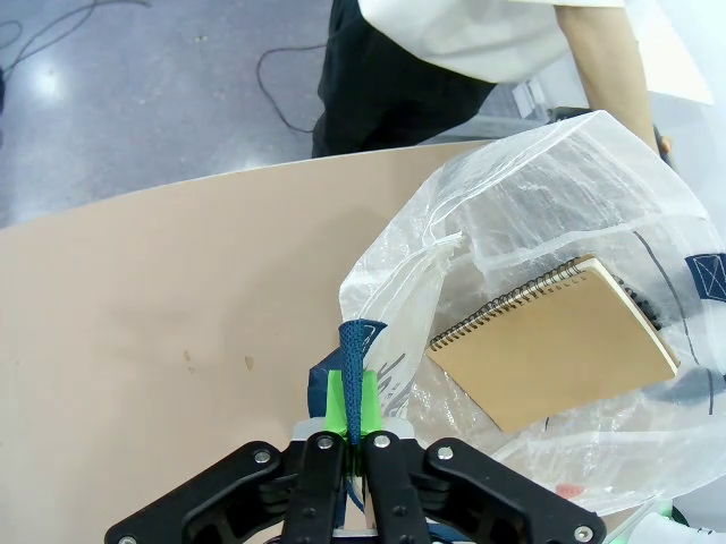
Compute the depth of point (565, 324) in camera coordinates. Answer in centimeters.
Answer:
Roughly 27.3 cm
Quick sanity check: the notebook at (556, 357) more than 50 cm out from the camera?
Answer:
No
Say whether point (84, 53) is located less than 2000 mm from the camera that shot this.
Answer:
Yes
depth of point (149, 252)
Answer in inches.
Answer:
Roughly 14.1 in
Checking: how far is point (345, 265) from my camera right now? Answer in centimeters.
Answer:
Roughly 40.8 cm
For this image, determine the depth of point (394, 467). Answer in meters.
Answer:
Roughly 0.093 m
